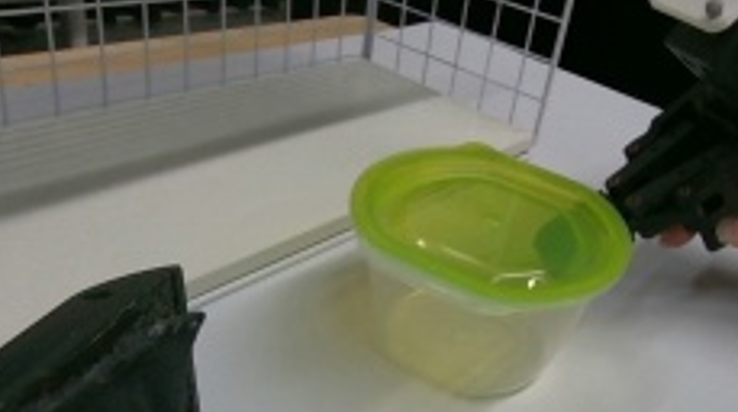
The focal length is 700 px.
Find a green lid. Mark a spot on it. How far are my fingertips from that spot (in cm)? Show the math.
Where the fingertips would meet: pixel (523, 320), depth ≈ 11.4 cm
Green lid: pixel (491, 223), depth ≈ 30.6 cm
Forward = object depth - fingertip depth = 30.6 - 11.4 = 19.2 cm
Right of the fingertips ≈ 0.2 cm
Down from the fingertips ≈ -3.0 cm
Total distance = sqrt(forward^2 + right^2 + down^2) = sqrt(19.2^2 + 0.2^2 + (-3.0)^2) = 19.4 cm
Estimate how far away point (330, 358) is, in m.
0.273
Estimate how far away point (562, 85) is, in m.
0.621
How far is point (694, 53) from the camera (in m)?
0.295
